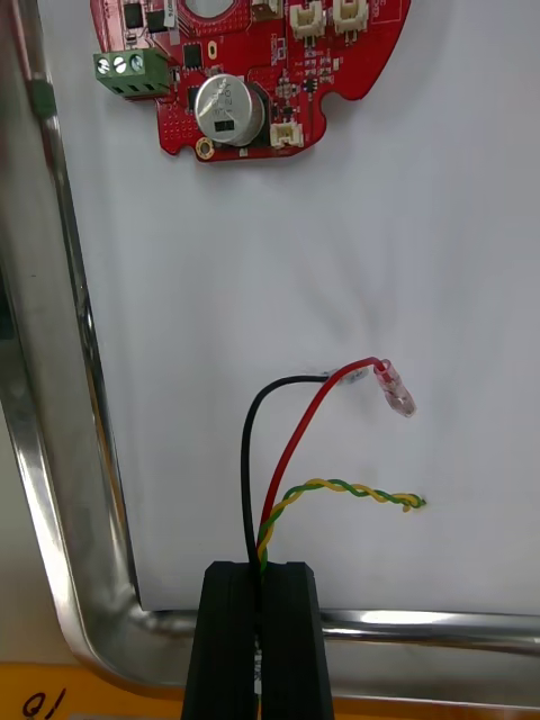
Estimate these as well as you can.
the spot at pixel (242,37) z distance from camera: 12.0 cm.
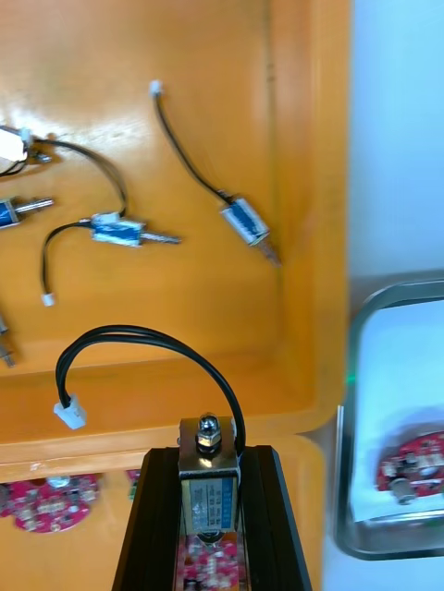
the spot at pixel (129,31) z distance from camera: 19.3 cm.
